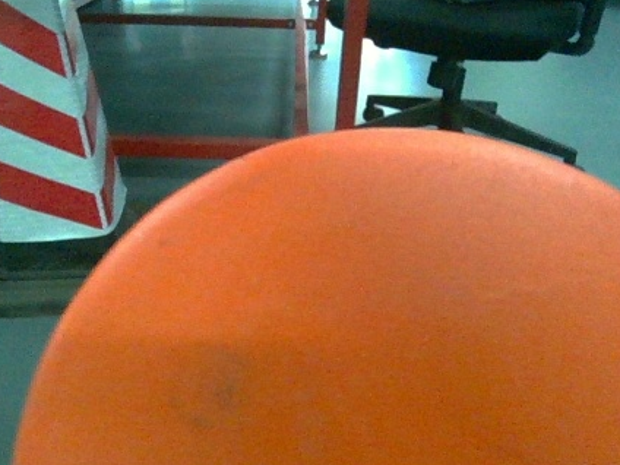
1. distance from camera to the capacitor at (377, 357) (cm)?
6.9
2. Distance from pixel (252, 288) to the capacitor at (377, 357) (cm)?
1.8
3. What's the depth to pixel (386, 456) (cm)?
6.4
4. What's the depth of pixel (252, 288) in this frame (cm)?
7.5
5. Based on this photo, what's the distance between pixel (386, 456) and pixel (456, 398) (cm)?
1.0
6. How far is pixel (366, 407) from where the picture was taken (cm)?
6.7
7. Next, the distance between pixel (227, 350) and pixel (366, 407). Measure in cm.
1.8
